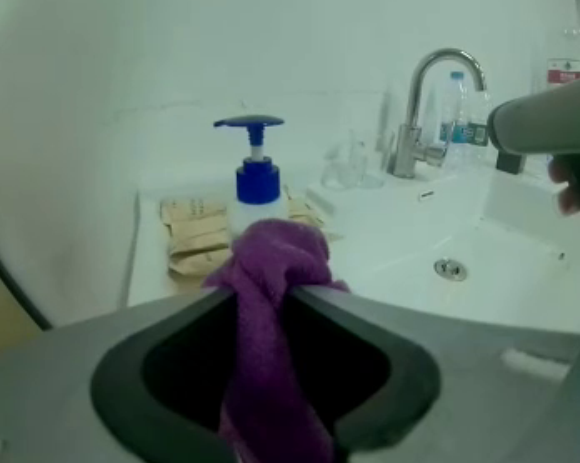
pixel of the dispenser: x=254, y=165
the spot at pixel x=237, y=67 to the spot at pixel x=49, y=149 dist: 12.5 in
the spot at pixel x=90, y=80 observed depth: 9.4 in
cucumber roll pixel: Can't see any cucumber roll
